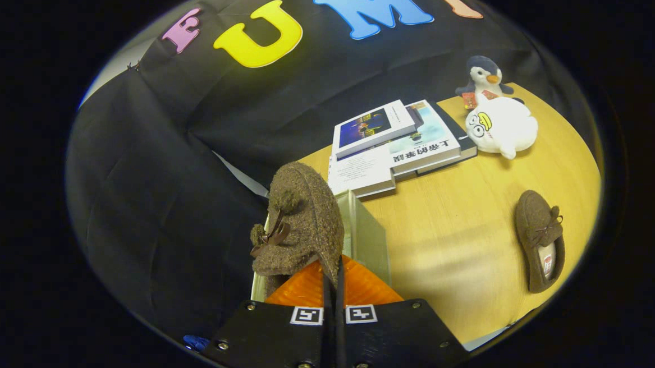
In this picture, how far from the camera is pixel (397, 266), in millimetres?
It's roughly 309 millimetres from the lens.
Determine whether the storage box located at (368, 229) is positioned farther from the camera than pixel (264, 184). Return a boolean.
False
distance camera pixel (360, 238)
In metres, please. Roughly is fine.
Close to 0.23 metres.
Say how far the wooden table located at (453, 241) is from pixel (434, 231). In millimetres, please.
It's about 46 millimetres.
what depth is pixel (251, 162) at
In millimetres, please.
Maybe 945 millimetres.
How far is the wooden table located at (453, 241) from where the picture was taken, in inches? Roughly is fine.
Somewhere near 11 inches.
